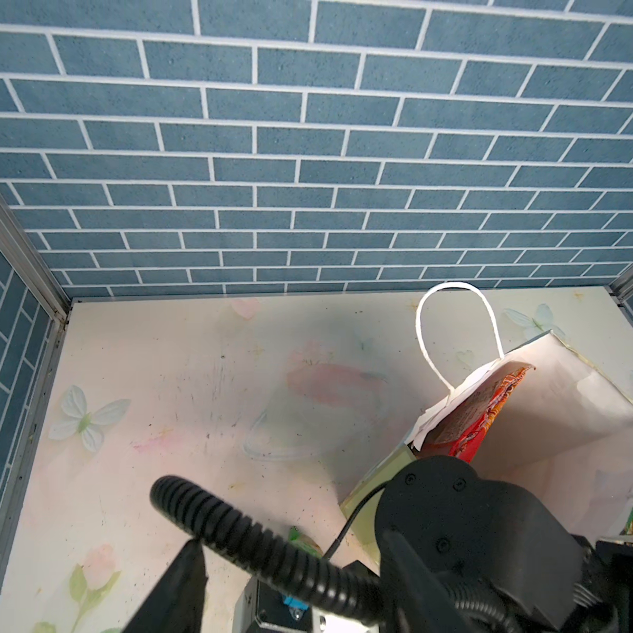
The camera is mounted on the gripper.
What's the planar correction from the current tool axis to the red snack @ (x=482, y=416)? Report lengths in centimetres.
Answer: The sideways and vertical offset from the gripper's axis to the red snack @ (x=482, y=416) is 19.8 cm to the right and 14.7 cm down.
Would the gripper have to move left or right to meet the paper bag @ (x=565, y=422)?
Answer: For the paper bag @ (x=565, y=422), it's right.
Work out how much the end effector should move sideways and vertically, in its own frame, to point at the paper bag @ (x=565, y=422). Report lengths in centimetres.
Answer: The alignment correction needed for the paper bag @ (x=565, y=422) in the gripper's own frame is 30.1 cm to the right and 16.5 cm down.
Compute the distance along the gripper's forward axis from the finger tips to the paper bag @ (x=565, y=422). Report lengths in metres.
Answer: About 0.247 m, forward only.
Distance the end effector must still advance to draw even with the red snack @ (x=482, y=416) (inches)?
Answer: About 9.2 in.
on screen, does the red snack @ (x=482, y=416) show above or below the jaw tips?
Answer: In the 2D image, the red snack @ (x=482, y=416) is above the jaw tips.
